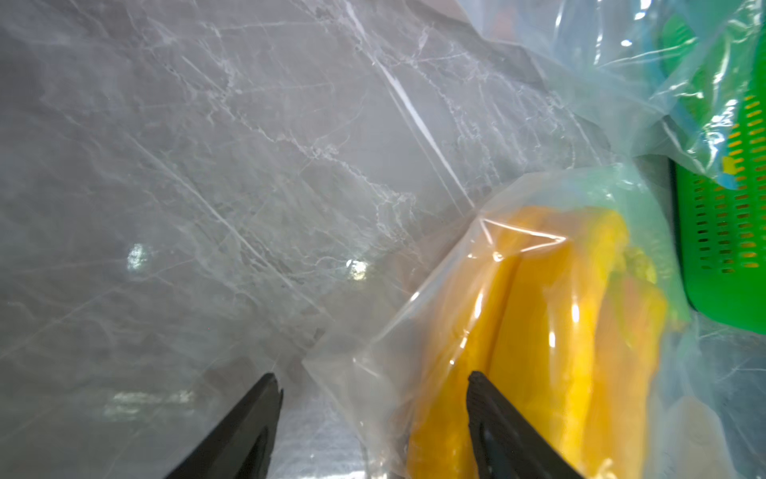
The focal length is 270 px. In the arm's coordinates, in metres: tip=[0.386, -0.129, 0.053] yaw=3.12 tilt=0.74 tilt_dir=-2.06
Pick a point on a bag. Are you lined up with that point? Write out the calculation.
Bag: at (352, 364)
Spot straight below the gripper: (345, 359)
Offset right in the image ≈ 0.003 m
Offset up in the image ≈ -0.002 m
Image right, in the arm's axes = (cos(yaw), sin(yaw)) = (cos(3.12), sin(3.12)) = (-1.000, 0.022)
Image up, in the arm's axes = (-sin(yaw), cos(yaw)) = (-0.022, -1.000)
Move = offset right · image right + offset up · image up = 0.003 · (-1.000, 0.022) + (-0.002) · (-0.022, -1.000) = (-0.003, 0.002) m
Goal = tip + move = (0.386, -0.129) + (-0.003, 0.002) = (0.383, -0.127) m
Distance to move = √((-0.003)² + 0.002²) = 0.004 m
Lined up (within 0.02 m)? 0.004 < 0.02, so yes
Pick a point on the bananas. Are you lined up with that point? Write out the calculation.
Bananas: at (539, 331)
Spot straight below the gripper: (345, 359)
Offset right in the image ≈ 0.069 m
Offset up in the image ≈ 0.015 m
Image right, in the arm's axes = (cos(yaw), sin(yaw)) = (cos(3.12), sin(3.12)) = (-1.000, 0.022)
Image up, in the arm's axes = (-sin(yaw), cos(yaw)) = (-0.022, -1.000)
Move = offset right · image right + offset up · image up = 0.069 · (-1.000, 0.022) + 0.015 · (-0.022, -1.000) = (-0.069, -0.013) m
Goal = tip + move = (0.386, -0.129) + (-0.069, -0.013) = (0.317, -0.142) m
Distance to move = √((-0.069)² + (-0.013)²) = 0.070 m
Lined up (within 0.02 m)? 0.070 ≥ 0.02, so no
